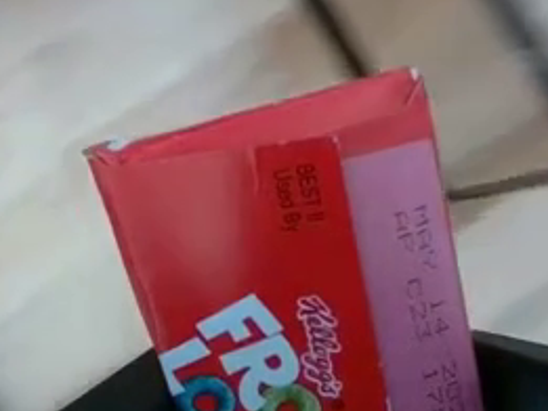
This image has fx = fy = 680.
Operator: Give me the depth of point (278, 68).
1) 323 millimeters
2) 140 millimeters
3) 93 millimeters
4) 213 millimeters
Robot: 1
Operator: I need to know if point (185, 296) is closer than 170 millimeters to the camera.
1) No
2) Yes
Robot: 2
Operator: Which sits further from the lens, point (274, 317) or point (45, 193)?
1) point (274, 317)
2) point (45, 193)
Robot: 2
